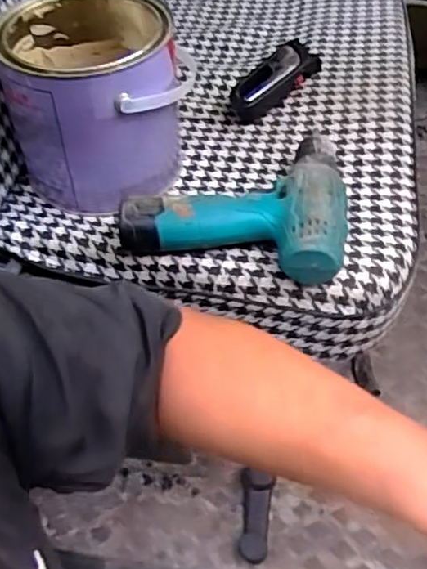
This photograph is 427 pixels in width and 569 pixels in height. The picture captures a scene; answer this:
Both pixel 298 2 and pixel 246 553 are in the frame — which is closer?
pixel 246 553

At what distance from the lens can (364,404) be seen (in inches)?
15.13

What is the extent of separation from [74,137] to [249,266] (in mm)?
188

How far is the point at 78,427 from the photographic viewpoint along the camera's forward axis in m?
0.348

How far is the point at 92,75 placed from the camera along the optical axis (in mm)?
483

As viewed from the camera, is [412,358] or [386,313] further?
[412,358]

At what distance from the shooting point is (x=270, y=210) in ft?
1.727

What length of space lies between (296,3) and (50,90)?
49.2 cm

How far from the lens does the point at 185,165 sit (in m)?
0.645

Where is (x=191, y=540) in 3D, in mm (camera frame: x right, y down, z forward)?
(-24, 283, 716)

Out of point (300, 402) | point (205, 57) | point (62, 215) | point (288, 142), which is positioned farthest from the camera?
point (205, 57)

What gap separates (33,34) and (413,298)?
622mm

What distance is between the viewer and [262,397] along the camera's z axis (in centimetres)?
40.0

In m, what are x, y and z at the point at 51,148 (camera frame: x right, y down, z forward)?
(-0.147, -0.124, 0.555)

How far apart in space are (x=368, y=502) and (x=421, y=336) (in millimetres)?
550

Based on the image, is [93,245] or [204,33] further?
[204,33]

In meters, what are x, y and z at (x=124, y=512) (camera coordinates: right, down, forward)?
(-0.102, 0.260, 0.734)

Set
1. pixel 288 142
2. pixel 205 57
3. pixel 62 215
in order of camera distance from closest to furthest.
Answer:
pixel 62 215 < pixel 288 142 < pixel 205 57

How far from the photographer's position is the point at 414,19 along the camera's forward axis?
1111mm

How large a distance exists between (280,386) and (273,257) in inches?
6.50

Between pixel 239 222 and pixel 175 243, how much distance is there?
0.057 metres

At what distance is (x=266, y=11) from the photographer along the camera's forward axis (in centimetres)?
84.3

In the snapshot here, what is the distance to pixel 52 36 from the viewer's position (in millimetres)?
595
